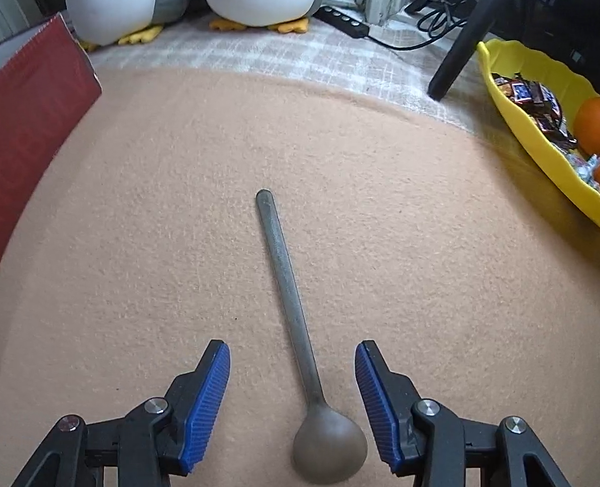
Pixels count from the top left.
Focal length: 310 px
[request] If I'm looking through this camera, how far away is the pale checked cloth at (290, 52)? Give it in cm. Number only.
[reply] 24.4
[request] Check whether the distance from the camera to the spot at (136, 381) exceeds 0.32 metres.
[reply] no
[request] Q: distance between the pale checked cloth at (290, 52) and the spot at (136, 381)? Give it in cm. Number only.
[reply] 28.4
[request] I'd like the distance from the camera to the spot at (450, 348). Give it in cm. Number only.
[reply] 14.8
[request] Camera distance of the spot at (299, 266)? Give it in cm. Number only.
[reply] 16.5
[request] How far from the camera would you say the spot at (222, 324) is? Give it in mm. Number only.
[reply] 152
